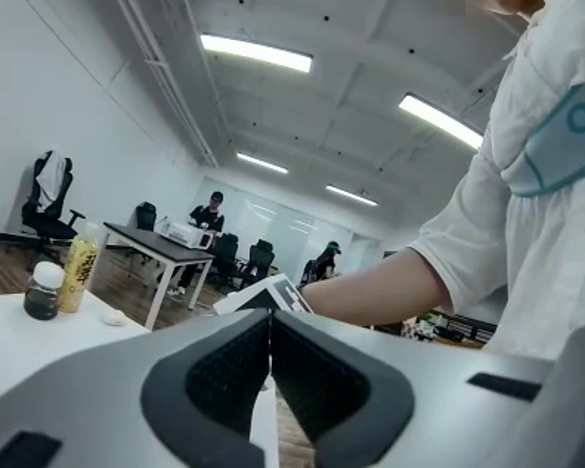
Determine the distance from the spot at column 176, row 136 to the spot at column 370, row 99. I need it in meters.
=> roughly 3.500 meters
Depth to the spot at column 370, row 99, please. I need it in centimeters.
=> Somewhere near 287.9 centimeters.
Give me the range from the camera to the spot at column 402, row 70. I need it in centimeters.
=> 216.6 centimeters.
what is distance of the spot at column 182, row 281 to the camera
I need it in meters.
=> Roughly 2.834 meters from the viewpoint.
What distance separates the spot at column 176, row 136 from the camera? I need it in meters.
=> Looks like 3.679 meters.
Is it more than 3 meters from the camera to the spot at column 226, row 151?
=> yes
